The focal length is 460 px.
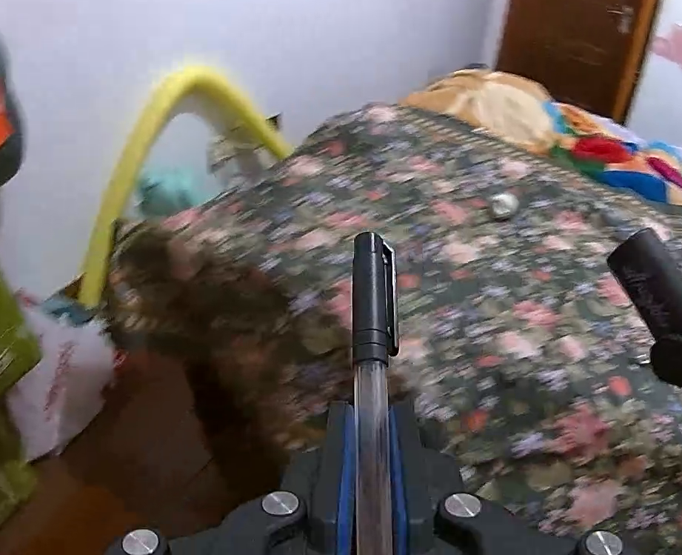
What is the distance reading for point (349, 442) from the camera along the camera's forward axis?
105mm

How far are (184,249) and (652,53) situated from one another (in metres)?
2.284

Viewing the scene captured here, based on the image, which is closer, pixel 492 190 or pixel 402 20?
pixel 492 190

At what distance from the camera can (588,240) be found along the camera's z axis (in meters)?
0.633

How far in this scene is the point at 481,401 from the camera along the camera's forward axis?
0.410m

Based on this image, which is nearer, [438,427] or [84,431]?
[438,427]

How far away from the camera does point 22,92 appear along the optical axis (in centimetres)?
72.0

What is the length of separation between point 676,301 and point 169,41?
1.176m

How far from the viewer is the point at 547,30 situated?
2390 millimetres

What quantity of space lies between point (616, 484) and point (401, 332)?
0.275m

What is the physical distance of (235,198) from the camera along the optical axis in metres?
0.615

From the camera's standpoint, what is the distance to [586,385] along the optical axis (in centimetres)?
40.3

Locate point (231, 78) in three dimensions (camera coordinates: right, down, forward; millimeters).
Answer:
(-325, -581, 1212)

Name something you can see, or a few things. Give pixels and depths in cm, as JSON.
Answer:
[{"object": "black cap", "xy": [378, 351], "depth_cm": 13.0}, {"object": "white plastic bag", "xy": [67, 373], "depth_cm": 75.1}, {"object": "bright quilt", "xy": [618, 151], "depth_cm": 79.8}, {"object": "yellow tube arch", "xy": [140, 135], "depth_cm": 101.0}, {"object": "small crumpled silver ball", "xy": [501, 204], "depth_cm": 65.3}, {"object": "bottle", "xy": [659, 288], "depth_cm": 15.0}]

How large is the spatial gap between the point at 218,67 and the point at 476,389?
112.4cm

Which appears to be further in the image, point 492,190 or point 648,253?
point 492,190

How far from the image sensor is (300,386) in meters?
0.451

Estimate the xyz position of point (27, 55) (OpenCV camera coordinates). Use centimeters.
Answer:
(-65.3, -46.2, 68.6)
